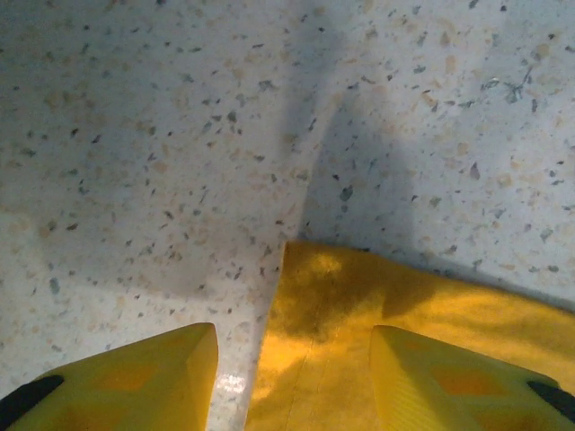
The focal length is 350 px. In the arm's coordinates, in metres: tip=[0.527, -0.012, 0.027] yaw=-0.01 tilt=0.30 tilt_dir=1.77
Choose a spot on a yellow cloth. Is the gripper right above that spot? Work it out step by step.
Yellow cloth: pixel (336, 291)
Where the gripper would land: (294, 325)
Error right in the picture ≈ 0.012 m
Error up in the picture ≈ 0.012 m
Picture right, in the arm's axes = (cos(yaw), sin(yaw)) = (cos(-0.01), sin(-0.01)) = (1.000, -0.010)
Picture up, in the arm's axes = (-sin(yaw), cos(yaw)) = (0.010, 1.000)
Move = error right · picture right + error up · picture up = 0.012 · (1.000, -0.010) + 0.012 · (0.010, 1.000) = (0.012, 0.012) m
Target = tip + move = (0.527, -0.012) + (0.012, 0.012) = (0.539, 0.000) m
Distance to move = √(0.012² + 0.012²) = 0.017 m
Lined up (within 0.02 m)? 0.017 < 0.02, so yes
